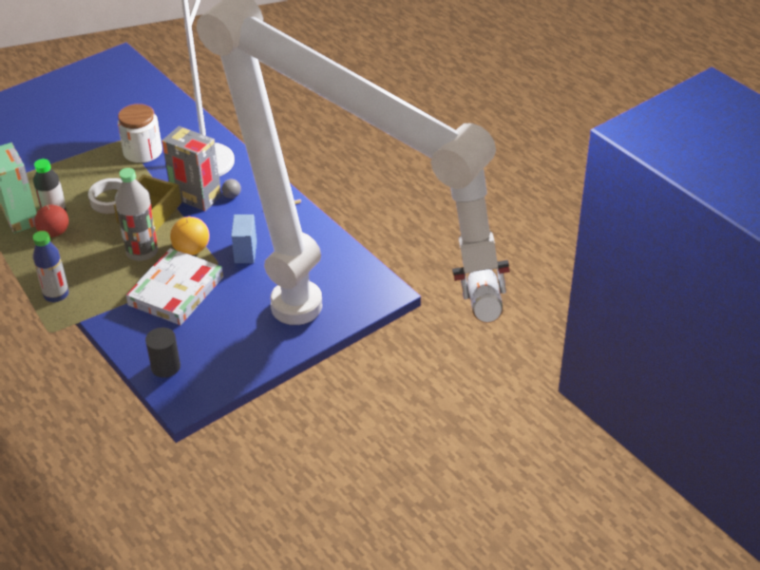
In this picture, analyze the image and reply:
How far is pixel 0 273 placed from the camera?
3.87 m

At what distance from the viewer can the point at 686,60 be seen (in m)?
4.67

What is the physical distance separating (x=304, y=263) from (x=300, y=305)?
11.1cm

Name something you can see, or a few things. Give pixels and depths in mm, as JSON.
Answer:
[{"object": "bottle", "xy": [135, 218], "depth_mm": 2551}]

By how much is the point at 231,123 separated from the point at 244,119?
2246 mm

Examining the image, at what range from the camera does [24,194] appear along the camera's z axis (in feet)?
8.70

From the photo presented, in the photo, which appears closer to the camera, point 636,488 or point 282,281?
point 282,281

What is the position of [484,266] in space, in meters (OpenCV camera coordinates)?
(0.177, -0.032, 2.136)

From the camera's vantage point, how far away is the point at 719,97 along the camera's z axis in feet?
9.67

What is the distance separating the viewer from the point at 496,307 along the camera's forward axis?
2122 mm

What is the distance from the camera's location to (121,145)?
292.1cm

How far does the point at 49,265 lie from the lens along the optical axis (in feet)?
8.12

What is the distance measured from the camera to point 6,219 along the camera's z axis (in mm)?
2733

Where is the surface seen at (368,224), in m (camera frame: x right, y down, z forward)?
(-0.038, -0.193, 4.013)

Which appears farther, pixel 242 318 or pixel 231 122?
pixel 231 122

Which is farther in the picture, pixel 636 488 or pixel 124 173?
pixel 636 488

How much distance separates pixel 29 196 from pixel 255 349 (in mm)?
628

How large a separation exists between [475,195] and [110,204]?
98.1 cm
